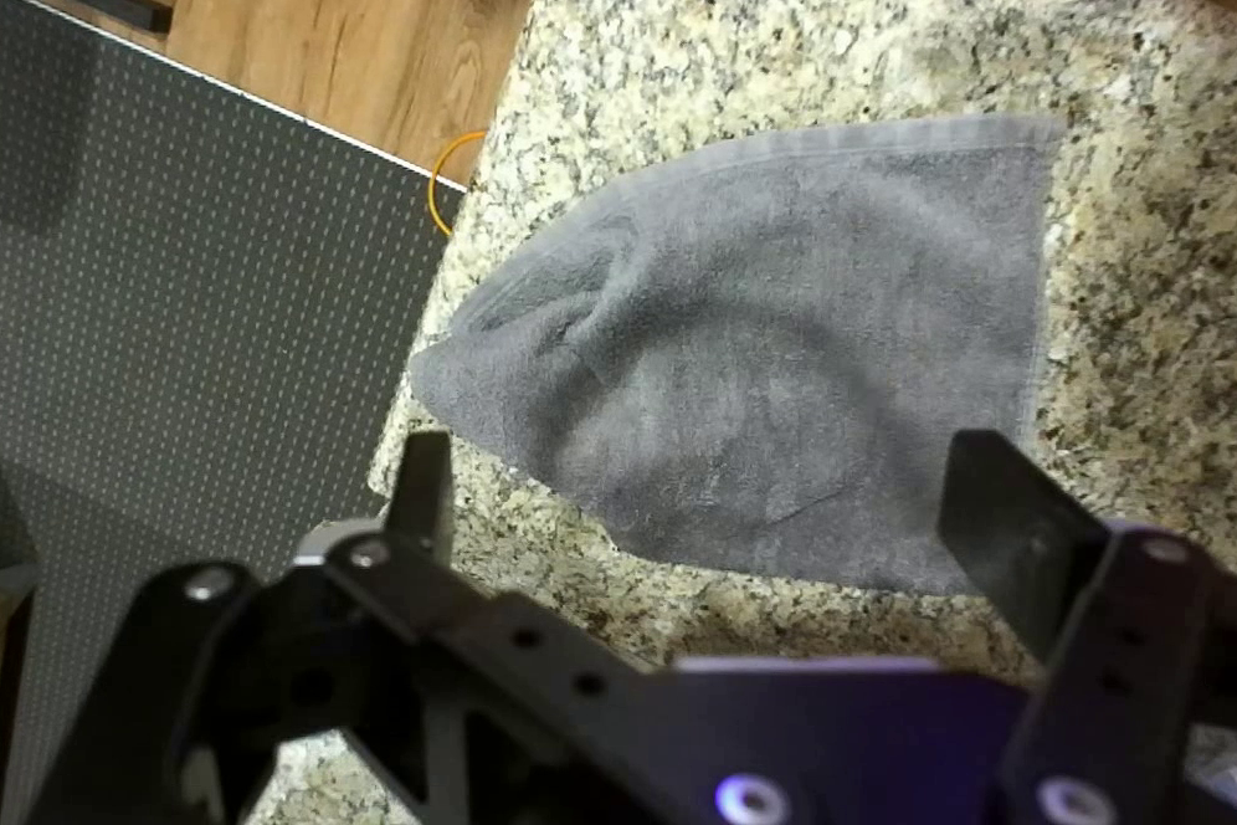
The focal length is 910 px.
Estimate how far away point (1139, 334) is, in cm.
54.0
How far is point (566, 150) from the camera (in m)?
0.57
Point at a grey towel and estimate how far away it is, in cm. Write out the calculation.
Location: (724, 354)
Opposite edges: (458, 310), (1036, 359)
Span in the image = sqrt((1036 - 458)**2 + (359 - 310)**2) = 580 px
True span ~ 36.7 cm
Depth = focal length * true span / span in the image = 910 * 36.7 / 580 = 57.6 cm
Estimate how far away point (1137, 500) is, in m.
0.57
